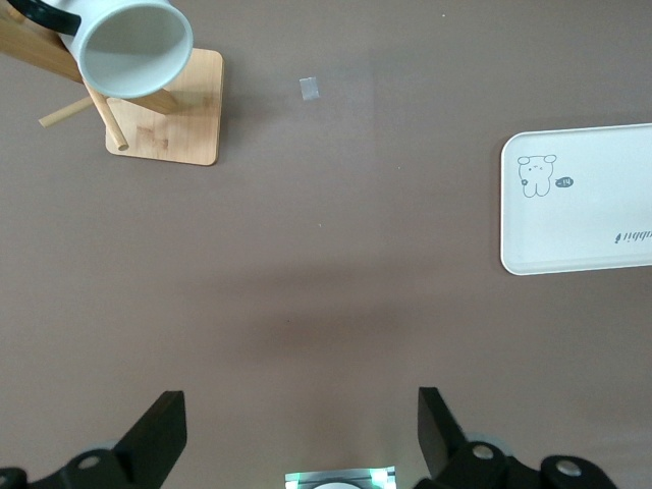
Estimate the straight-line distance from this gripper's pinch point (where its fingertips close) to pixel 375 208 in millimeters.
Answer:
469

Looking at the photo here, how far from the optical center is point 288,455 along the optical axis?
681mm

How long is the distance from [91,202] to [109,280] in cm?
12.5

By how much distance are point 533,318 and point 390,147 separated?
364 millimetres

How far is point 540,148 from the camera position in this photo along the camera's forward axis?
597 millimetres

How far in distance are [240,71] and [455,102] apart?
0.319 m

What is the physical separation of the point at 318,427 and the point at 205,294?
11.66 inches

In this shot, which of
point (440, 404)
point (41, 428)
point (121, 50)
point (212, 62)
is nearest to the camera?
point (440, 404)

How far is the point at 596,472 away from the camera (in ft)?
0.307

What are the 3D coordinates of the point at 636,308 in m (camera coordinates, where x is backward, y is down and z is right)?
(-0.644, 0.098, 0.505)

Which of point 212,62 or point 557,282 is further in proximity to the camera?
point 557,282

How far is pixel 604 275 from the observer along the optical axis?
2.077ft

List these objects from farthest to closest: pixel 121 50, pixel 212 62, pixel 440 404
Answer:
pixel 212 62 → pixel 121 50 → pixel 440 404

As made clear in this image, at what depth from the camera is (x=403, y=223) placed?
614 millimetres

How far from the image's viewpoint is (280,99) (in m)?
0.579

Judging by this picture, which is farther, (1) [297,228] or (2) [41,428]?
(2) [41,428]

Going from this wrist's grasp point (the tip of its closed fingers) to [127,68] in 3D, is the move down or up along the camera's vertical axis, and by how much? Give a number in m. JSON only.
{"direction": "up", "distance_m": 0.227}

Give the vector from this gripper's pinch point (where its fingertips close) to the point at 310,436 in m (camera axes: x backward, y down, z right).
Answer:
(-0.511, 0.260, -0.022)

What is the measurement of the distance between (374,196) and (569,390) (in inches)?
18.68

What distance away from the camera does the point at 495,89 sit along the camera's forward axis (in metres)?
0.582

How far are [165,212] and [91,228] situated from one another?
0.120 meters

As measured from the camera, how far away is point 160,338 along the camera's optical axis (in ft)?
2.102

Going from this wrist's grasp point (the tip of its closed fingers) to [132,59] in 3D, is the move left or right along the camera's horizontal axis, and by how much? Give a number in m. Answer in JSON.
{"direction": "left", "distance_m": 0.169}

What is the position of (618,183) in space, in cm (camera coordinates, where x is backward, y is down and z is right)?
(-60.8, -10.1, 45.0)

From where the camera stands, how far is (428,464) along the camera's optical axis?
0.135 meters

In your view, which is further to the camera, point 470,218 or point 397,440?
point 397,440

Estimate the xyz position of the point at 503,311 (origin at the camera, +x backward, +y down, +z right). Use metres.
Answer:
(-0.641, 0.102, 0.284)
